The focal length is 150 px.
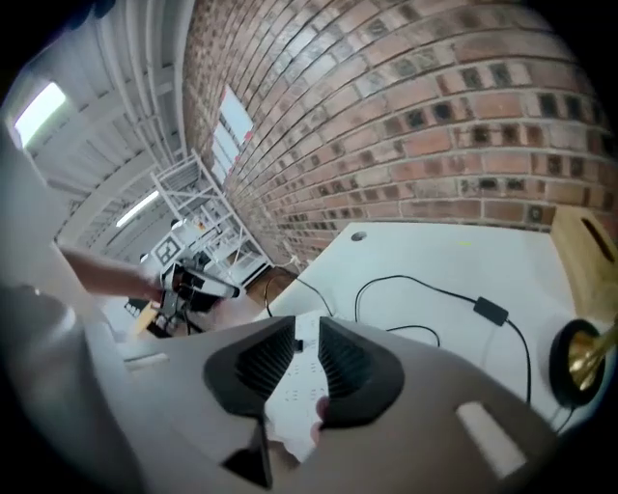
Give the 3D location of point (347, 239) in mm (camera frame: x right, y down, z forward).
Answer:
(142, -19, 507)

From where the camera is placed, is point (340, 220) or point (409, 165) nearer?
point (409, 165)

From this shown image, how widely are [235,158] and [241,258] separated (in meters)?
2.083

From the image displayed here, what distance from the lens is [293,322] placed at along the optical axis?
105 millimetres

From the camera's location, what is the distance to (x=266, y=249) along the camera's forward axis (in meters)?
1.956

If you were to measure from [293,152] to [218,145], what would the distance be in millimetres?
852

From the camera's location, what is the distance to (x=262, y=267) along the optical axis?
7.047 ft

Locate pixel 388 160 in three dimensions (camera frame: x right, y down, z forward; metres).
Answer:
(0.226, -0.234, 0.341)

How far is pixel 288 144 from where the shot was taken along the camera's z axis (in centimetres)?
53.4

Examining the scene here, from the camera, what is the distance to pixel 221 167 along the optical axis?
117.2cm

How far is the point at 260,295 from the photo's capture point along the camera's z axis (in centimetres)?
178.2

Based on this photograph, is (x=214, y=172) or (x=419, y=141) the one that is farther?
(x=214, y=172)

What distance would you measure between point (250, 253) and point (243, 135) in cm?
230.5

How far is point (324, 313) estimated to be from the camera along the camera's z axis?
30.3cm

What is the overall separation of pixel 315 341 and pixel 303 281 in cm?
19.4

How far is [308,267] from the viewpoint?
1.572 ft

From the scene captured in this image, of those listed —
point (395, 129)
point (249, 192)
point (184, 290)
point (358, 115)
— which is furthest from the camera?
point (249, 192)

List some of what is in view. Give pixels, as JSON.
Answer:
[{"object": "strip", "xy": [290, 391]}, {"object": "brick wall", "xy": [435, 115]}]
